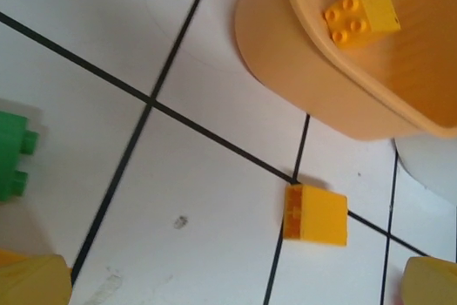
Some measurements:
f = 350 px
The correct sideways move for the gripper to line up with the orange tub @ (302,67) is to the right.
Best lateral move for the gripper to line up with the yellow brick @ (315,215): right.
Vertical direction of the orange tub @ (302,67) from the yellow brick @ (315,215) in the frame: up
